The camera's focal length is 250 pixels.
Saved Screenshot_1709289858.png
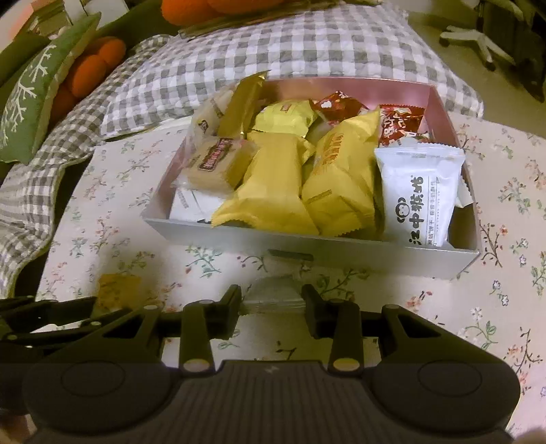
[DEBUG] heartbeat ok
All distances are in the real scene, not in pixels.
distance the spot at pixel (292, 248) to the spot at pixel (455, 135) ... 16.3 centimetres
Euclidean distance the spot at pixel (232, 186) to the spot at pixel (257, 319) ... 9.7 centimetres
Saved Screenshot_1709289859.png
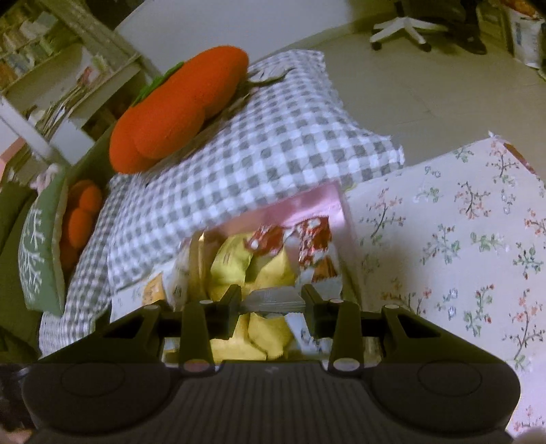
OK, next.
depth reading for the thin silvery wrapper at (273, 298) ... 13.0 centimetres
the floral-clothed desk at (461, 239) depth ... 21.7 centimetres
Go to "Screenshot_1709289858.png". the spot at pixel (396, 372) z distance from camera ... 5.0 centimetres
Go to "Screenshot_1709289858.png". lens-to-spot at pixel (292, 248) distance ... 16.4 centimetres
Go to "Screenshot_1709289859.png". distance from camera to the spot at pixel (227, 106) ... 47.7 centimetres
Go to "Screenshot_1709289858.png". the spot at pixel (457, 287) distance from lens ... 14.8 centimetres
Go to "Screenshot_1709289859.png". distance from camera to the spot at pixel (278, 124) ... 36.1 centimetres
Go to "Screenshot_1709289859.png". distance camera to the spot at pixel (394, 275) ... 24.0 centimetres
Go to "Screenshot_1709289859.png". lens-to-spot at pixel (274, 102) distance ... 41.7 centimetres
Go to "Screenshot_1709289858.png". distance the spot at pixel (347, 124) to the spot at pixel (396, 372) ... 17.4 centimetres
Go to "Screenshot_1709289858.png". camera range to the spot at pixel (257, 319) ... 17.9 centimetres
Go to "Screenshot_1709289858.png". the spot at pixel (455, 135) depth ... 15.5 centimetres
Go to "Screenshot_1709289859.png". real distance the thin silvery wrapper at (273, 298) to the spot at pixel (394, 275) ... 16.9 centimetres
